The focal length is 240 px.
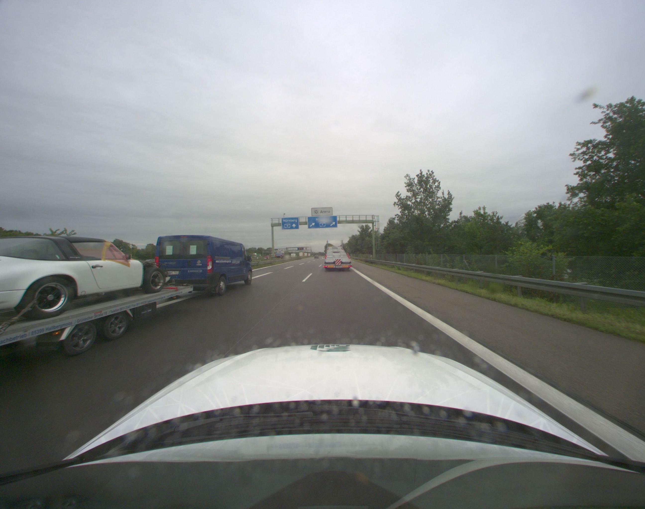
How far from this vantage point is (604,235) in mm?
12455

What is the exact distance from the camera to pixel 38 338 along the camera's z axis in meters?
3.26

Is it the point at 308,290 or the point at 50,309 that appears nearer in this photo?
the point at 50,309

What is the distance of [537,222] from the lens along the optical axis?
123 ft

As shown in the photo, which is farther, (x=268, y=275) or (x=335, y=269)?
(x=335, y=269)

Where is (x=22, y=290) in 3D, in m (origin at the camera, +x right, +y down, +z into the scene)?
(-4.14, 0.50, 3.28)

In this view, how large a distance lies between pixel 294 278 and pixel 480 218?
24194mm

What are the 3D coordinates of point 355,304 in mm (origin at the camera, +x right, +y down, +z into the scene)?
(851, 1523, 7276)

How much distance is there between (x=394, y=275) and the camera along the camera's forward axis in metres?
16.6

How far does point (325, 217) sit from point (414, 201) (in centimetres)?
1791

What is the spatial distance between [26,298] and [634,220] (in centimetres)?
1811

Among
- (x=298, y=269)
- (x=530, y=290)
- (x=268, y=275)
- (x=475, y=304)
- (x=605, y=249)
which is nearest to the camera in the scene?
(x=475, y=304)

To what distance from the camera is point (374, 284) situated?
12021mm

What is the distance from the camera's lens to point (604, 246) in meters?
13.3

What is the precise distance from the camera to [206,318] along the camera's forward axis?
18.6 feet

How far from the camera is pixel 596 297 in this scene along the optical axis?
5356mm

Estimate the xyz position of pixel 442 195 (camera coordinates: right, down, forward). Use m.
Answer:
(13.57, -6.64, 28.42)

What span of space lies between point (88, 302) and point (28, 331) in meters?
1.23

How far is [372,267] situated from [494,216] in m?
14.5

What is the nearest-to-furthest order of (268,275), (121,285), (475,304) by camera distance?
(121,285) < (475,304) < (268,275)

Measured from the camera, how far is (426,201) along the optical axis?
30998mm

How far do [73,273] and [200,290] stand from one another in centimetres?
378

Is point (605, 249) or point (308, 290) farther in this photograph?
point (605, 249)
